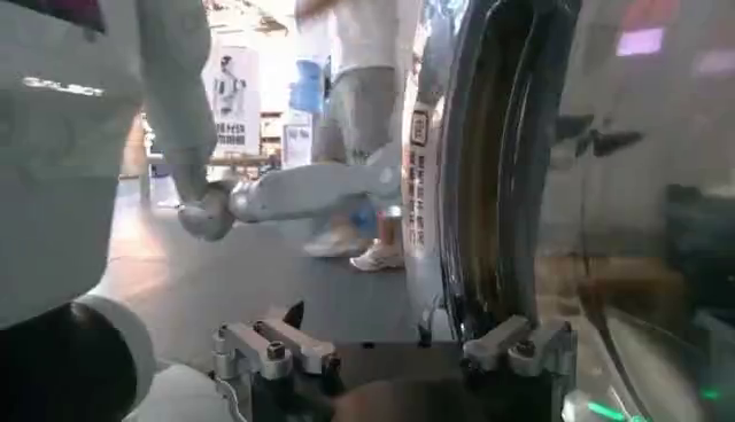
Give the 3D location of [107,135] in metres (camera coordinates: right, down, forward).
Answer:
(-0.210, -0.064, 0.296)

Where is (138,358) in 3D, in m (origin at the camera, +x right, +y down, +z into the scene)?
(-0.249, 0.152, 0.397)

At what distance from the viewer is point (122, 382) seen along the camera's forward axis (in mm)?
375

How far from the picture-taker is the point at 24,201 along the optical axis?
251 mm

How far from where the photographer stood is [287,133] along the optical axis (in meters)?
3.28

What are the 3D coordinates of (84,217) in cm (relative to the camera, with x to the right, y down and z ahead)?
(-23.3, 0.1, 30.2)

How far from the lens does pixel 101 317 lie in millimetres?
374

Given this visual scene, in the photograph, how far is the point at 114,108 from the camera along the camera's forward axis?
29.1 cm

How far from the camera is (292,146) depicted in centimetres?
329.0

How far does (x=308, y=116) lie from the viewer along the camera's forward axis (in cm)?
323.2

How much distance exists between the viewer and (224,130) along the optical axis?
3354mm

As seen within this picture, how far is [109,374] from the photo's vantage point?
36.1 cm
